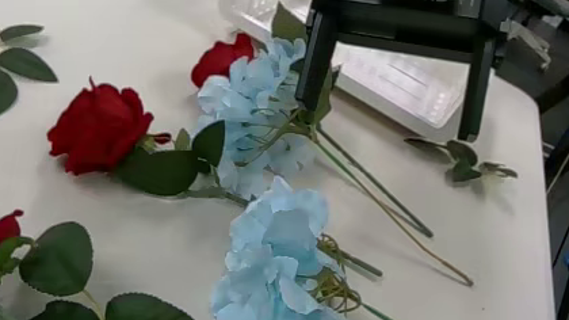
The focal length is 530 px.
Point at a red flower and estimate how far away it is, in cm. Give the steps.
Position in the image: (100, 126)
Edges: (65, 165), (133, 91)
Size in pixels = sqrt((133 - 65)^2 + (165 - 91)^2) = 100 px
Actual size: about 7.8 cm
Depth = focal length * actual size / size in pixels = 530 * 7.8 / 100 = 41.3 cm
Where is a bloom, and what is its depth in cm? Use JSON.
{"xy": [272, 262], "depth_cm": 35.1}
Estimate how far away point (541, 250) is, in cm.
61.8
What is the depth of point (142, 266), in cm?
39.2
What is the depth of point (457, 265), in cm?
53.7
